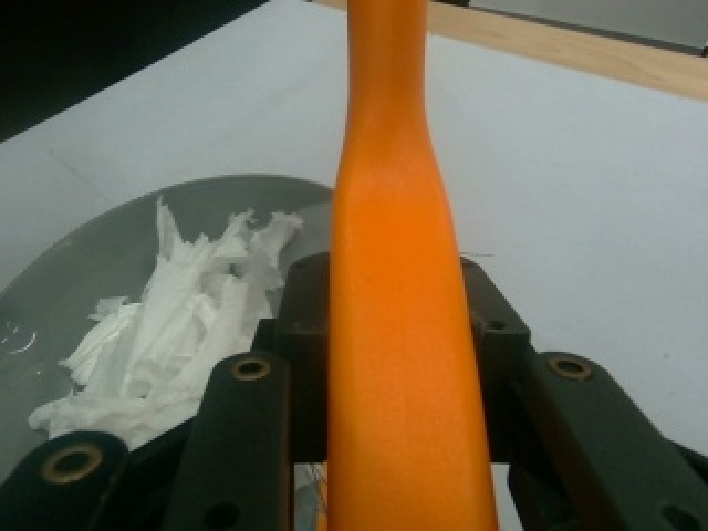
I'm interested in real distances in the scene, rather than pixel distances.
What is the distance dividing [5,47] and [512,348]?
0.468 m

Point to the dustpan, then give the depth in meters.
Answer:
(89, 266), 0.216 meters

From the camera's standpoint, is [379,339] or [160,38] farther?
[160,38]

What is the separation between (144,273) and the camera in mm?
230

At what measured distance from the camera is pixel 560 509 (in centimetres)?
6.4

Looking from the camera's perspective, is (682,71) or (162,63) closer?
(682,71)

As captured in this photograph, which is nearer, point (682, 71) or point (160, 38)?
point (682, 71)

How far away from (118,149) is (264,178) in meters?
0.183

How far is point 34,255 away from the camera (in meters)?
0.286

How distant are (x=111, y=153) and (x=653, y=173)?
0.359 meters

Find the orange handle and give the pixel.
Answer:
[401, 275]

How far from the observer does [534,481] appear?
0.071 meters

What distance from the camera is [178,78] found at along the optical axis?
41.0 cm

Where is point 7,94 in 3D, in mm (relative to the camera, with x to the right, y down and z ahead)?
(-290, -144, 389)

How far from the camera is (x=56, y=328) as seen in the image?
208 mm

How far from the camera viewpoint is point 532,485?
0.071 m

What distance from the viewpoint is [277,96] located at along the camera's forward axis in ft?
1.233

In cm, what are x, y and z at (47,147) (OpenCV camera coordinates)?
(-23.6, -9.1, 36.0)
